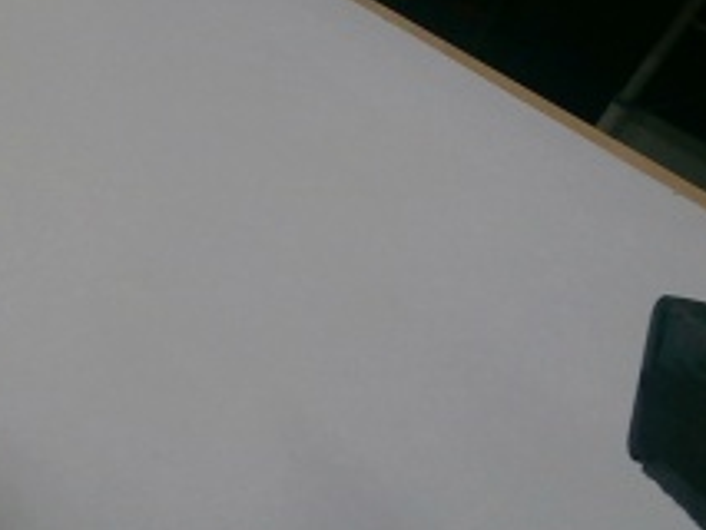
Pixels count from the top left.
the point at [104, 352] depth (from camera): 0.168 m.
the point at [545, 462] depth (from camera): 0.205 m.
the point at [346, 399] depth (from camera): 0.191 m.
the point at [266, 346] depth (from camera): 0.194 m.
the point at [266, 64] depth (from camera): 0.344 m.
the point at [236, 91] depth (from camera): 0.310 m.
